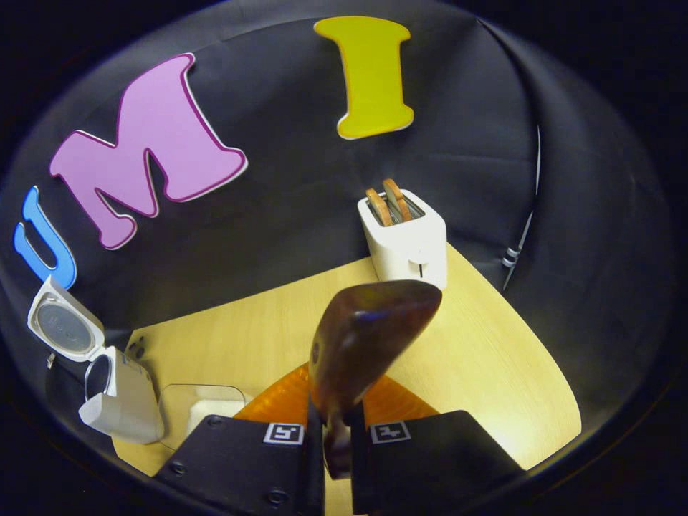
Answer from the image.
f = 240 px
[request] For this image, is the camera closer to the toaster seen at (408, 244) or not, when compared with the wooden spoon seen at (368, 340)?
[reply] no
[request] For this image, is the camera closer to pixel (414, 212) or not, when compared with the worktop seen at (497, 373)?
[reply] no
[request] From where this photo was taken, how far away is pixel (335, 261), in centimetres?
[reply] 57.5 centimetres
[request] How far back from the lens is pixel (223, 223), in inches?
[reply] 15.5 inches
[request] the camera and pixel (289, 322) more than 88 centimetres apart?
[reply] no
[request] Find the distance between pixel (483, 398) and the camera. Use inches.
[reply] 8.9 inches
